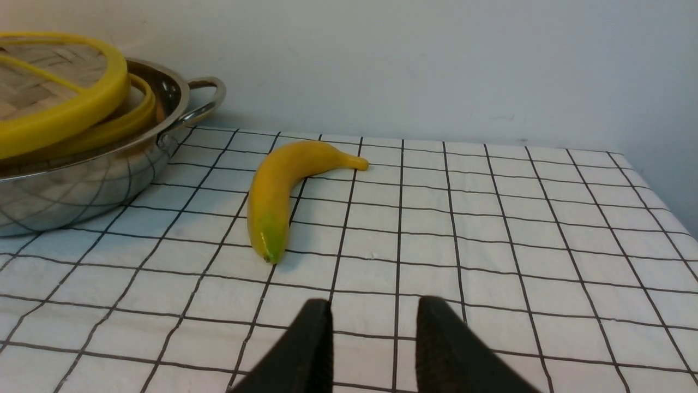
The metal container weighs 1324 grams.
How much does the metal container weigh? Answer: The metal container weighs 1324 grams.
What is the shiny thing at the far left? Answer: It is a metal pot with a loop handle.
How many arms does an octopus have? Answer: Eight arms.
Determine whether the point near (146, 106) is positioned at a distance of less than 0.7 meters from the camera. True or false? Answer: true
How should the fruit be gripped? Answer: Gently, around its middle.
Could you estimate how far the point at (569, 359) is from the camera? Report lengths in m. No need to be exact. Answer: Approximately 0.32 meters.
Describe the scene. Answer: A yellow banana lies on a white surface with a grid of dark lines. To its left is a shiny metal pot holding yellow-rimmed items, and a plain pale wall is behind. Two dark gripper fingers show at the bottom edge.
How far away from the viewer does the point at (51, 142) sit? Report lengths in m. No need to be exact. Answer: Looks like 0.36 meters.
